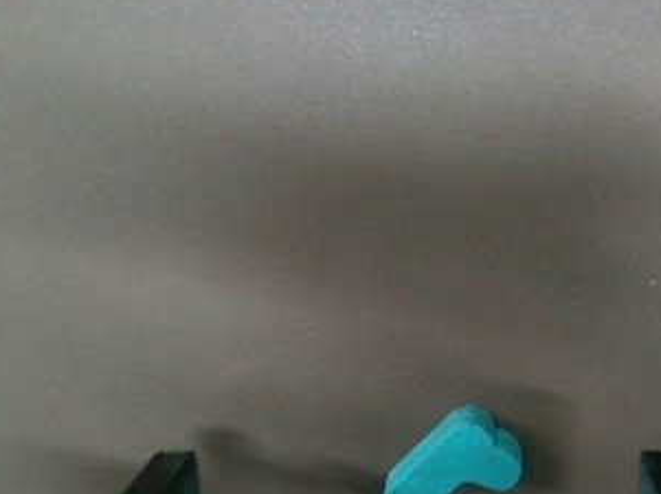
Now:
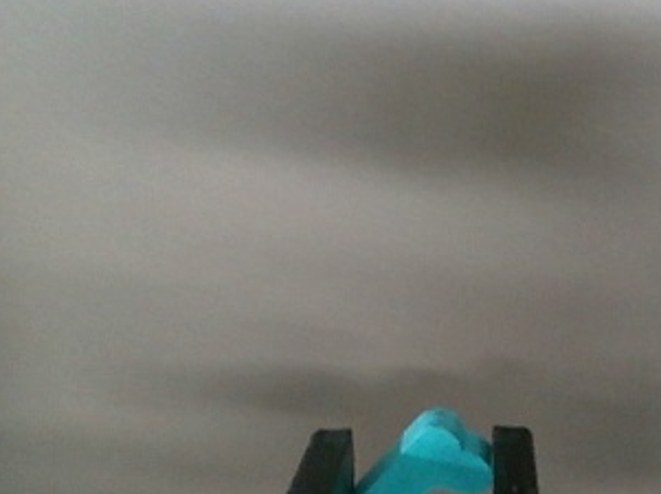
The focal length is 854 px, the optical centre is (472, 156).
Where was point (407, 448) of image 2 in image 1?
moved
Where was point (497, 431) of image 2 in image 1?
on the gripper
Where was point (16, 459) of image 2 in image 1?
out of view
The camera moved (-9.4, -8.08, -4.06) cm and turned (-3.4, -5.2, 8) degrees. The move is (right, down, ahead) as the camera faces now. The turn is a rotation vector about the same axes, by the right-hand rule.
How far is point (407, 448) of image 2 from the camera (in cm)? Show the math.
Match in image 1: it moved, so can't triangulate
Depth by eye ~ 14.7 cm
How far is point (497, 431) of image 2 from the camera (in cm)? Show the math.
Match in image 1: it moves with the camera, so can't triangulate
Depth by eye ~ 15.9 cm
